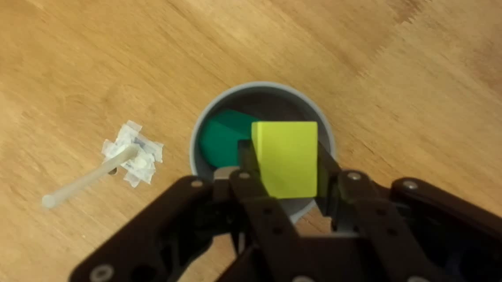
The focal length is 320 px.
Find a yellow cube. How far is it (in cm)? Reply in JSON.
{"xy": [287, 163], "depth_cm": 15.1}
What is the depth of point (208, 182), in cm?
12.1
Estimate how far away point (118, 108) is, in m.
0.262
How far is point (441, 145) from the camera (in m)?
0.235
